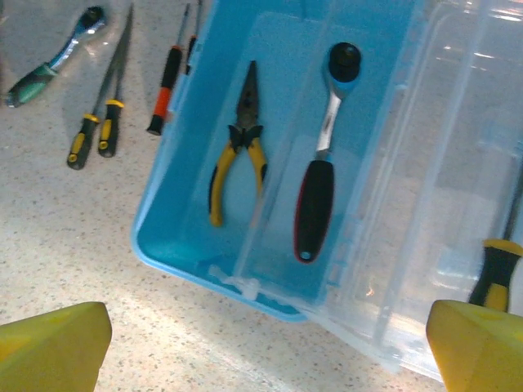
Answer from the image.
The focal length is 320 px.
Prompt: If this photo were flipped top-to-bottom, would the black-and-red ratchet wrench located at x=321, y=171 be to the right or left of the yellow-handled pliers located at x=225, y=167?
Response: Right.

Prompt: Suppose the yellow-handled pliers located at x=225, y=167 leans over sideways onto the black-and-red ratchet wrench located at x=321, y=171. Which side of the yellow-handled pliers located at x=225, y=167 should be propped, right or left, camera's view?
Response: Right.

